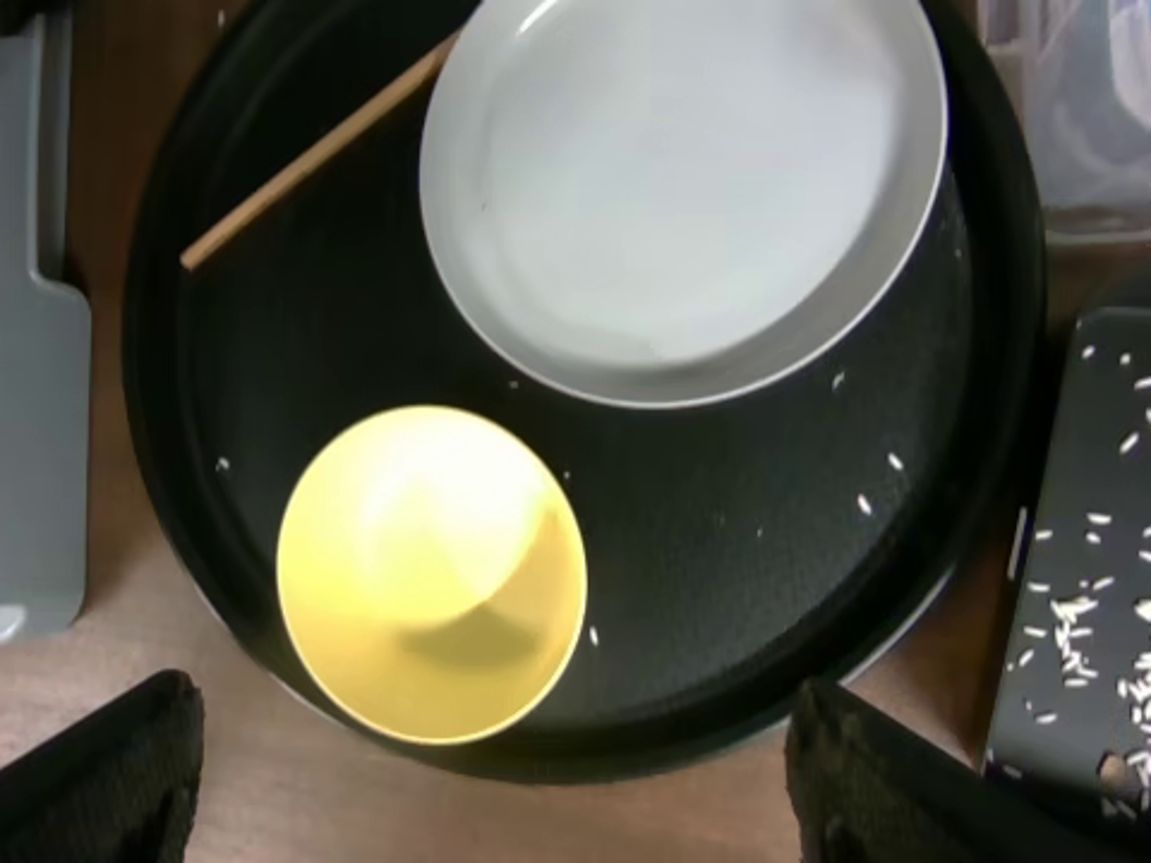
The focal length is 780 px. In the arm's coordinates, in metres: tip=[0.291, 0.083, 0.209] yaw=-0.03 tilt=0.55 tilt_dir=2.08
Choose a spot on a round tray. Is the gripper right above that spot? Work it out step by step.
Round tray: pixel (766, 583)
Where the gripper would land: (661, 541)
Offset right in the image ≈ 0.037 m
Offset up in the image ≈ -0.014 m
Image right, in the arm's axes = (cos(yaw), sin(yaw)) = (cos(-0.03), sin(-0.03)) = (1.000, -0.030)
Image up, in the arm's axes = (-sin(yaw), cos(yaw)) = (0.030, 1.000)
Move = offset right × image right + offset up × image up = 0.037 × (1.000, -0.030) + (-0.014) × (0.030, 1.000) = (0.037, -0.015) m
Target = tip + move = (0.291, 0.083) + (0.037, -0.015) = (0.328, 0.068) m
Length of the move = √(0.037² + (-0.015)²) = 0.040 m
Lined up (within 0.02 m)? 0.040 ≥ 0.02, so no
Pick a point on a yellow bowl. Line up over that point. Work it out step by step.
Yellow bowl: pixel (430, 542)
Where the gripper would land: (661, 541)
Offset right in the image ≈ -0.092 m
Offset up in the image ≈ -0.003 m
Image right, in the arm's axes = (cos(yaw), sin(yaw)) = (cos(-0.03), sin(-0.03)) = (1.000, -0.030)
Image up, in the arm's axes = (-sin(yaw), cos(yaw)) = (0.030, 1.000)
Move = offset right × image right + offset up × image up = -0.092 × (1.000, -0.030) + (-0.003) × (0.030, 1.000) = (-0.092, 0.000) m
Target = tip + move = (0.291, 0.083) + (-0.092, 0.000) = (0.199, 0.083) m
Length of the move = √((-0.092)² + 0.000²) = 0.092 m
Lined up already (within 0.02 m)? 0.092 ≥ 0.02, so no
